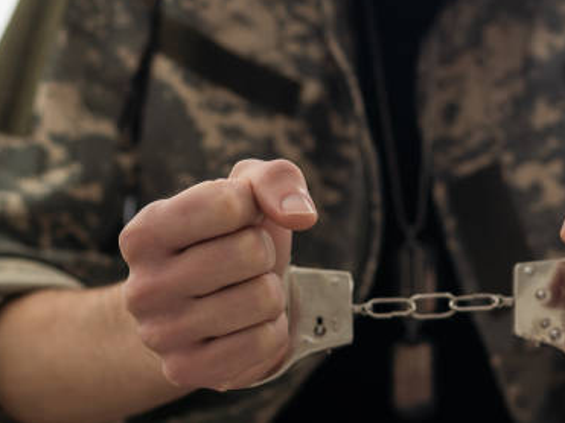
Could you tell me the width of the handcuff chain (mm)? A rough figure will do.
11
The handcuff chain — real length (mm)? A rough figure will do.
69
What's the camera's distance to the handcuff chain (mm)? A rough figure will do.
349
